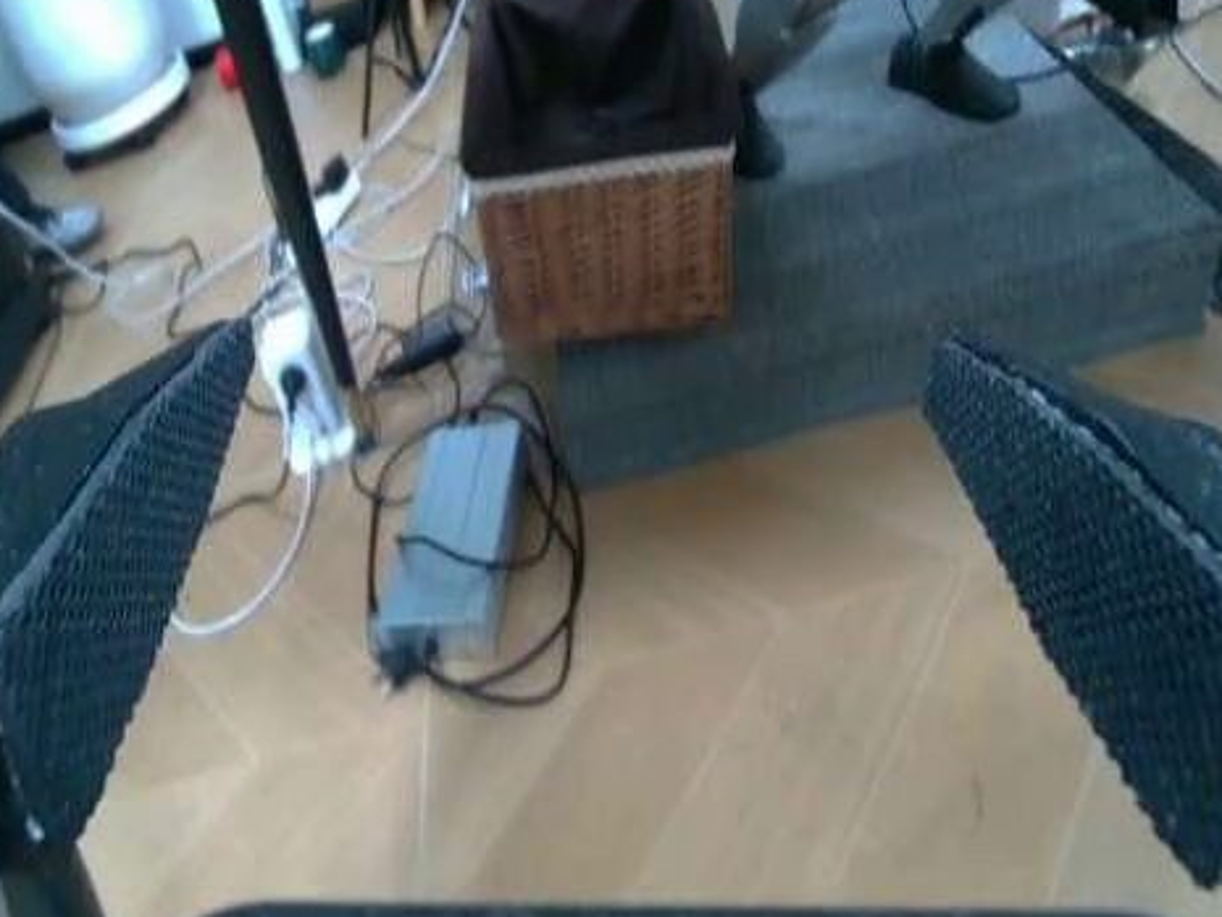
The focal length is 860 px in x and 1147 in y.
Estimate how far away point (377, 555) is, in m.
1.172
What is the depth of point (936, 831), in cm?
75.8
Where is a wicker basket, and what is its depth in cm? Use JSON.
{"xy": [595, 182], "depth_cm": 101.9}
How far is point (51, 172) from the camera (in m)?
2.621
